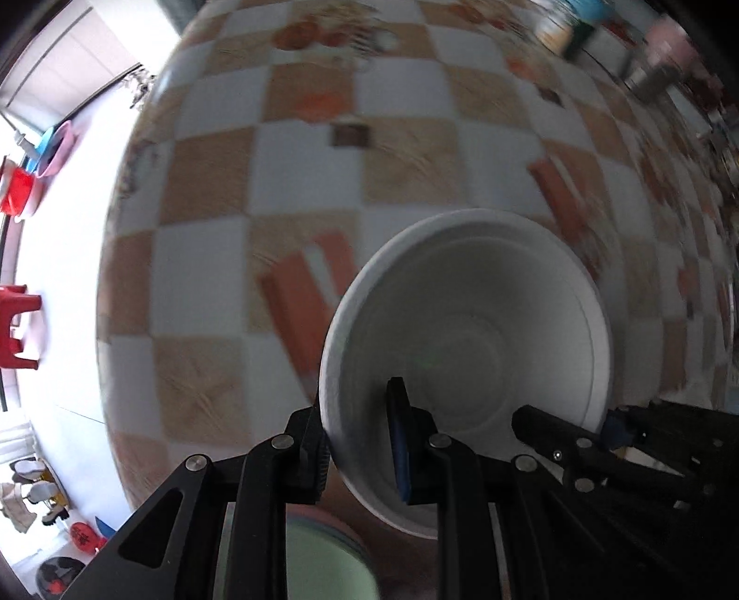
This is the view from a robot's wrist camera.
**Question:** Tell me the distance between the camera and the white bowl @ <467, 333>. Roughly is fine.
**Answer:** About 140 mm.

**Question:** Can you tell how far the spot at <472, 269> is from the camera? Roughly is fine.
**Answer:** About 122 mm.

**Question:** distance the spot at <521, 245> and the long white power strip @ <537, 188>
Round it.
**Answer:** No long white power strip in view.

